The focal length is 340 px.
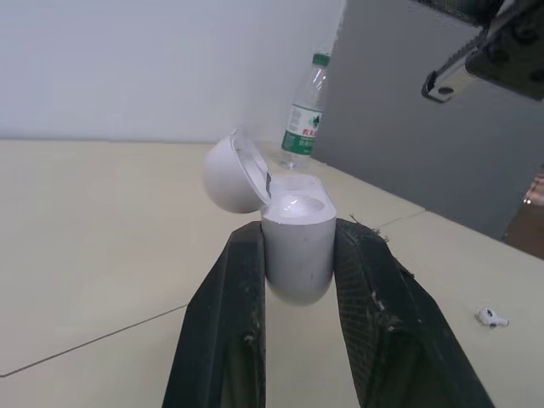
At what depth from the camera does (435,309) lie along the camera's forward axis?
0.063m

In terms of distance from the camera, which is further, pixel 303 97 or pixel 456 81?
pixel 303 97

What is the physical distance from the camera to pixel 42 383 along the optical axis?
7.10 inches

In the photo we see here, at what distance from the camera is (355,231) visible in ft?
0.272

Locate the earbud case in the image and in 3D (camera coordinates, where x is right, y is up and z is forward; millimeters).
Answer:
(297, 246), at (6, -11, 84)

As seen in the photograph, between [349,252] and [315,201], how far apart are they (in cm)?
1.9

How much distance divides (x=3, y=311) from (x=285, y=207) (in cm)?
23.6

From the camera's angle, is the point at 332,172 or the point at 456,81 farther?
the point at 332,172

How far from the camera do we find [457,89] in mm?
133

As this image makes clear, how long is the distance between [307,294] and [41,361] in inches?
7.62

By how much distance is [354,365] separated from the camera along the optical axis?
7.2 centimetres

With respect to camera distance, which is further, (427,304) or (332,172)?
(332,172)

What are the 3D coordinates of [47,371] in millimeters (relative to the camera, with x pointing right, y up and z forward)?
(-130, -97, 188)

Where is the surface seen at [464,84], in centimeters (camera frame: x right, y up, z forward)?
(7.4, 4.6, 12.6)

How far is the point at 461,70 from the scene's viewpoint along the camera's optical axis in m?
0.119

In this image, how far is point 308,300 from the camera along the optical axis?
91 millimetres

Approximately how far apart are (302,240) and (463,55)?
0.092m

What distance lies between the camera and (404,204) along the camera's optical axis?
2.293 feet
